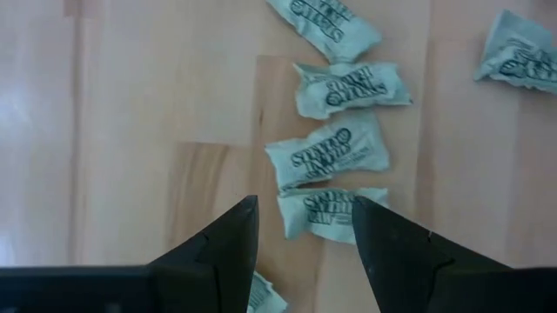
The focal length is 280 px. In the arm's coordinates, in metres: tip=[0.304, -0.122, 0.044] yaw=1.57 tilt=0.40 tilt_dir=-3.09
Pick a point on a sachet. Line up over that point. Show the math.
Sachet: pixel (326, 211)
Where the gripper would land: (302, 202)
Offset right in the image ≈ 0.011 m
Offset up in the image ≈ -0.005 m
Image right, in the arm's axes = (cos(yaw), sin(yaw)) = (cos(1.57), sin(1.57)) = (0.001, 1.000)
Image up, in the arm's axes = (-sin(yaw), cos(yaw)) = (-1.000, 0.001)
Move = offset right * image right + offset up * image up = 0.011 * (0.001, 1.000) + (-0.005) * (-1.000, 0.001) = (0.005, 0.011) m
Goal = tip + move = (0.304, -0.122) + (0.005, 0.011) = (0.309, -0.111) m
Distance to move = sqrt(0.005^2 + 0.011^2) = 0.012 m
Lined up before the move (within 0.02 m)? 0.012 < 0.02, so yes
